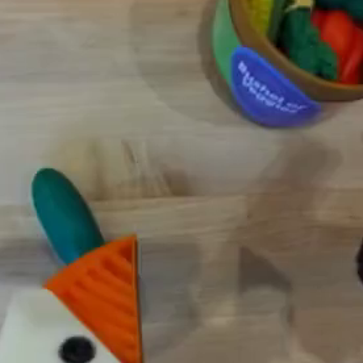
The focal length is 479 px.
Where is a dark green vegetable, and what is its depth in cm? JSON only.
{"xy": [66, 215], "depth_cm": 31.2}
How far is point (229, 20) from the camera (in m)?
0.304
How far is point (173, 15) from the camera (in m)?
0.372
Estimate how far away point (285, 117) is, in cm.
34.1
